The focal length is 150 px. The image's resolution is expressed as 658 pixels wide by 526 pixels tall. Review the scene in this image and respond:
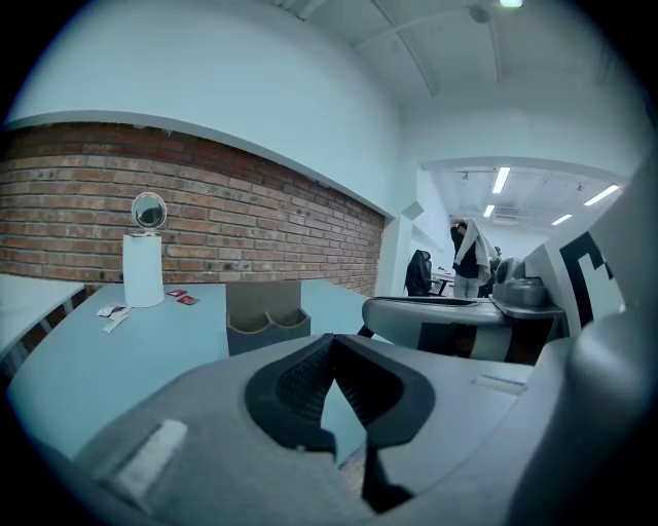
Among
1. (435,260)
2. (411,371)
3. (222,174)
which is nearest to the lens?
(411,371)

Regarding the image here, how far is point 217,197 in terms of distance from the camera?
0.582 meters

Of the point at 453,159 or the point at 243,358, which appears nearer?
the point at 243,358

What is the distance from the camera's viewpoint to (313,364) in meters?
0.080

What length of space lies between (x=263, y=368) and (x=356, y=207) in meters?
1.337

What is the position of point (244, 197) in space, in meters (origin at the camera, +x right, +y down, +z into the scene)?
(-0.417, -0.310, 0.667)

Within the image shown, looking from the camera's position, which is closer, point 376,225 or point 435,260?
point 376,225

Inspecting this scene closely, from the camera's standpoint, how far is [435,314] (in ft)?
0.244

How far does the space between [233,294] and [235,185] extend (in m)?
0.630

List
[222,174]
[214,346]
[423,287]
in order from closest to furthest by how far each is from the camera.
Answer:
[214,346] → [222,174] → [423,287]

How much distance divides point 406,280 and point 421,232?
845 millimetres

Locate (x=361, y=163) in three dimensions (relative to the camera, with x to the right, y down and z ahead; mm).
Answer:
(238, -742, 1051)

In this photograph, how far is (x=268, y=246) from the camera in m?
0.803

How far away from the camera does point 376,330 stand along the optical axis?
0.356ft

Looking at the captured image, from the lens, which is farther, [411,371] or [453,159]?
[453,159]

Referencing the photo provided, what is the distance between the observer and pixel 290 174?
81.3 centimetres

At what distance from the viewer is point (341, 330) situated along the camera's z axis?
440 mm

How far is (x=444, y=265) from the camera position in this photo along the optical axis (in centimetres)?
421.1

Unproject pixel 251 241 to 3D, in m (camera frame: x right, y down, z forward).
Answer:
(-0.398, -0.099, 0.733)

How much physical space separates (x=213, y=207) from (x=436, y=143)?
212.1 centimetres

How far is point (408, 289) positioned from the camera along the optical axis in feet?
7.402

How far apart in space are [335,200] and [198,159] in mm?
864

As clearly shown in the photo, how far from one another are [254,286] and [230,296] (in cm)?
4.6
